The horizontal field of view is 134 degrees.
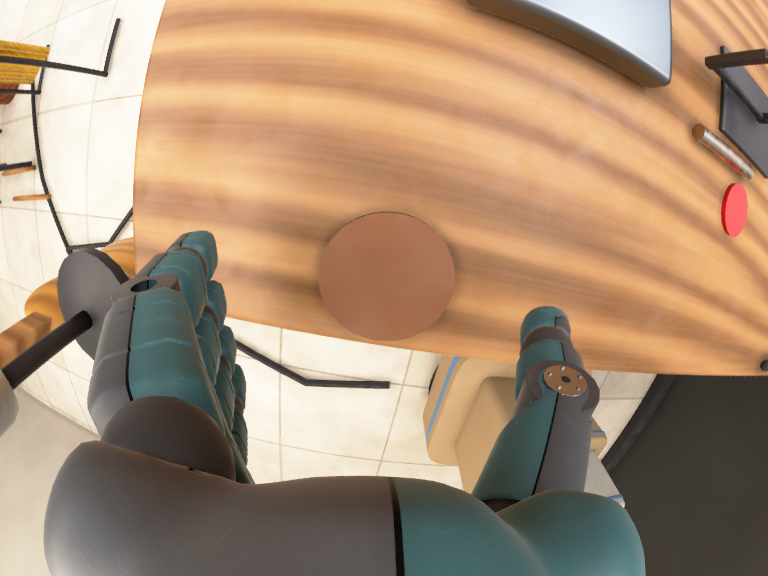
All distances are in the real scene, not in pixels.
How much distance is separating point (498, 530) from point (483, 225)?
197 millimetres

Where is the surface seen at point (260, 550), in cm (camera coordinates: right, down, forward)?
(-1.1, 2.4, 2.1)

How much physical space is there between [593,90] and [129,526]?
0.28 m

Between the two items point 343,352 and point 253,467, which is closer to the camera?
point 343,352

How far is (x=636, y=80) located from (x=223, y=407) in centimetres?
33.0

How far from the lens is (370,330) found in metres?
0.23

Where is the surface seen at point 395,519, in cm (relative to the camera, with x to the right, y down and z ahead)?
(0.1, 2.2, 2.5)

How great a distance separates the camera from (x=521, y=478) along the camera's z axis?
0.07 meters

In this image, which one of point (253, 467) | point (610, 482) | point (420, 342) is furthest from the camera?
point (253, 467)

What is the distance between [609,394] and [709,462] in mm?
643

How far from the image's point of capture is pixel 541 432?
0.281ft

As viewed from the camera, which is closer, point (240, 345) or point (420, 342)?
point (420, 342)

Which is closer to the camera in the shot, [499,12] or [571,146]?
[499,12]

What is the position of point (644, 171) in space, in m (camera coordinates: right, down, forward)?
(0.202, -0.090, 0.186)

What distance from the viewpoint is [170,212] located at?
0.648ft

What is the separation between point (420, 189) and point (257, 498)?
0.19 m

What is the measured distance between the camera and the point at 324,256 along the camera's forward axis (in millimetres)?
206

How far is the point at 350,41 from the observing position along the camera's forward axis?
161 mm

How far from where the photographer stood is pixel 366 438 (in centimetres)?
125.3

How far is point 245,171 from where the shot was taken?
7.47 inches

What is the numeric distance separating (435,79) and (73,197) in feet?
4.87

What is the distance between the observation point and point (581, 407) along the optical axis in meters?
0.10

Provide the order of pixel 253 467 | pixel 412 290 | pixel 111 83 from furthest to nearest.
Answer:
1. pixel 253 467
2. pixel 111 83
3. pixel 412 290
